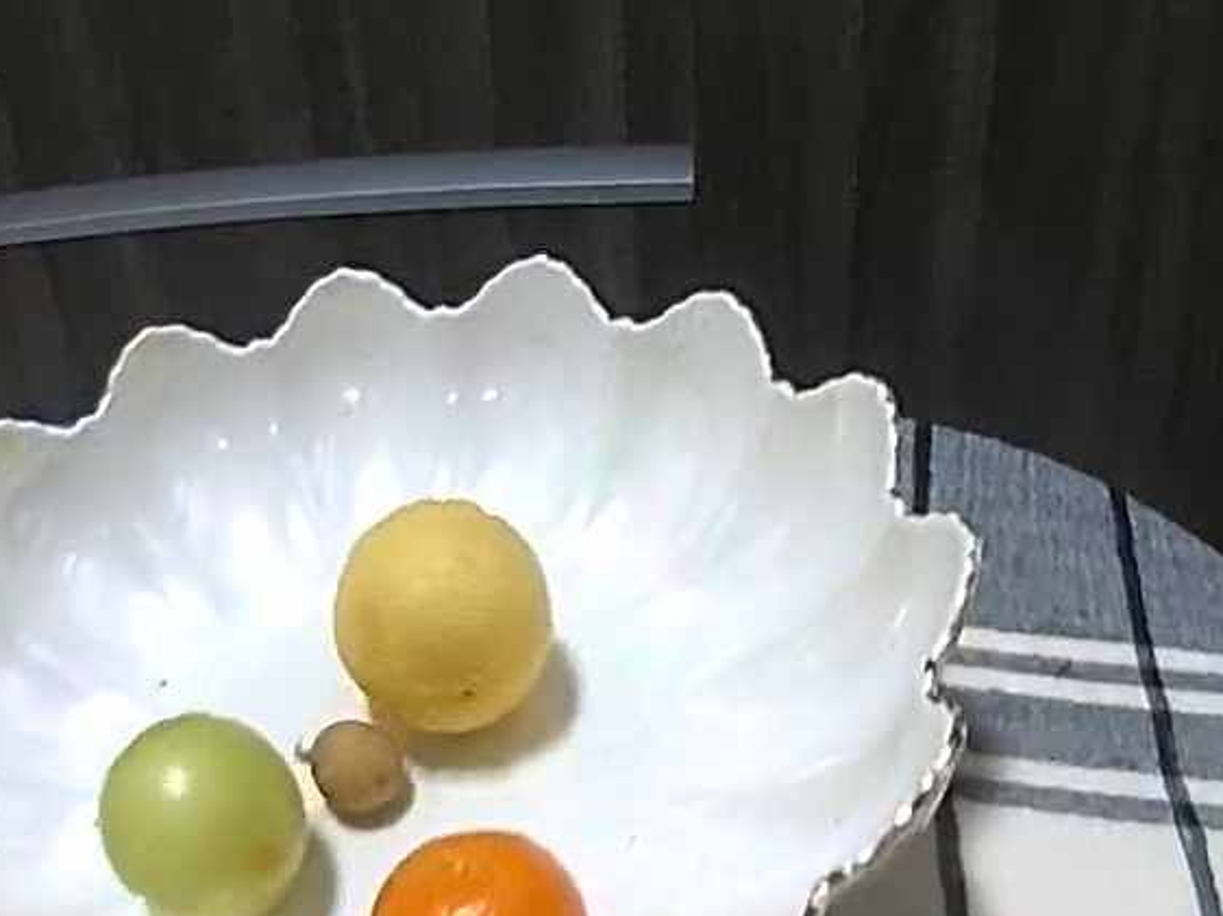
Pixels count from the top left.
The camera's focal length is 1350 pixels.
Prompt: Would you say the lemon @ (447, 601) is wider than 26 mm?
(A) Yes
(B) No
Response: A

Prompt: Horizontal direction for moving the white scalloped bowl @ (736, 729) to the green fruit @ (205, 819)? (left/right)
(A) right
(B) left
Response: B

Prompt: Which side of the lemon is the green fruit @ (205, 819) on in the image, left or right?
(A) right
(B) left
Response: B

